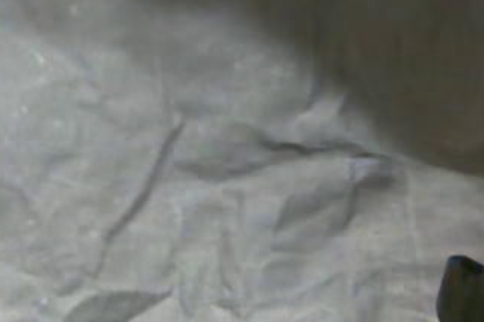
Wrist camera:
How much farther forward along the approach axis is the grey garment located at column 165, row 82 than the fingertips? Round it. 8 cm
